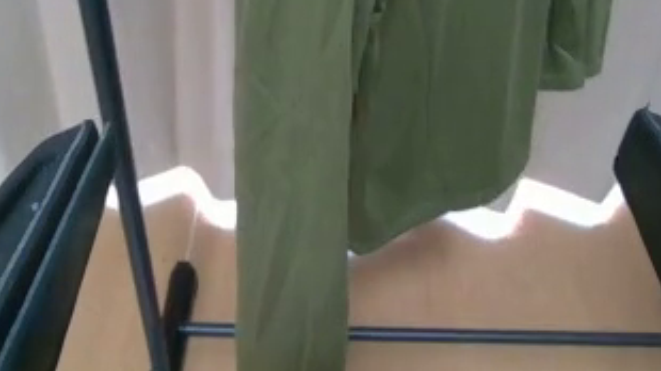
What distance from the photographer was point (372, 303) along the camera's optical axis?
3.129 ft

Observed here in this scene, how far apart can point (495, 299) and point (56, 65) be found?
69.2 centimetres

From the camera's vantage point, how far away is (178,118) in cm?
101.0

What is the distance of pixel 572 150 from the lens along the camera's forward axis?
1046 mm

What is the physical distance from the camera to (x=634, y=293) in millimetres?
987

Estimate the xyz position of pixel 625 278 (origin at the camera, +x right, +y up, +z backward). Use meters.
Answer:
(0.425, -0.134, -1.001)

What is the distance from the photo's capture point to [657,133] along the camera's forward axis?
0.191 metres

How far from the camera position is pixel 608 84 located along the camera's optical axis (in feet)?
3.183

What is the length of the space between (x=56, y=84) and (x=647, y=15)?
80.7cm

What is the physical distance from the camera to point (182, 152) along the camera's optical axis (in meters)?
1.058

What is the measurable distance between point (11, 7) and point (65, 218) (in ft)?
2.733

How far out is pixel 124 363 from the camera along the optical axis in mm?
871

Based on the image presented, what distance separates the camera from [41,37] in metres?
0.906

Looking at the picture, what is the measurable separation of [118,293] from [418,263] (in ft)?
1.408

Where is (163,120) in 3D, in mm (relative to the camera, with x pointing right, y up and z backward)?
(-248, 95, -1012)

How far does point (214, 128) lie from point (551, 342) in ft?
1.822

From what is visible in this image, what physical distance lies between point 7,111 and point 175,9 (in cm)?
31.5

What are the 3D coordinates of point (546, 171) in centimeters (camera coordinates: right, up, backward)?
(33.6, 2.1, -107.7)
